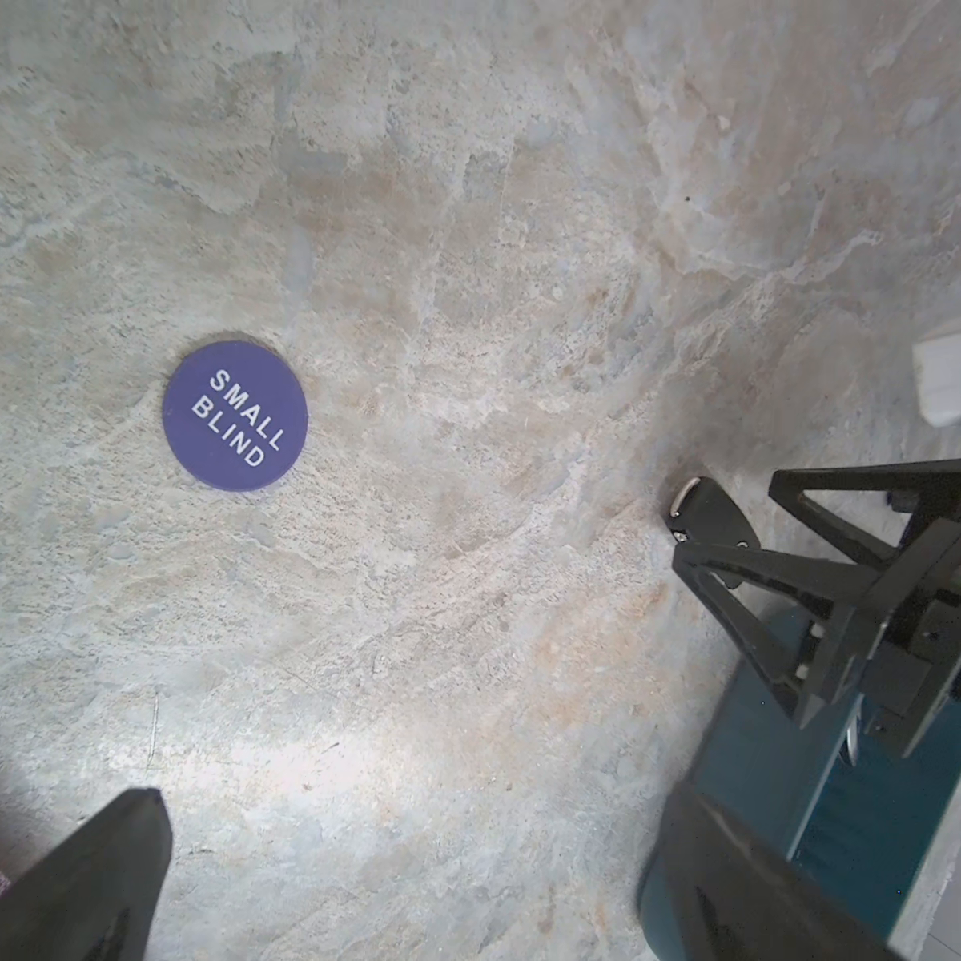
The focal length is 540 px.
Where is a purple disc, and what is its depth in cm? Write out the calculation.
Position in the image: (237, 412)
Edges: (184, 466), (286, 364)
Size in pixels = √((286 − 184)² + (466 − 364)²) = 144 px
Physical size ≈ 4.6 cm
Distance from the camera = focal length × physical size ÷ size in pixels = 540 × 4.6 ÷ 144 = 17.2 cm
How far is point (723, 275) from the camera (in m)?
0.27
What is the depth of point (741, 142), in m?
0.26
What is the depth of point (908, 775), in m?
0.35
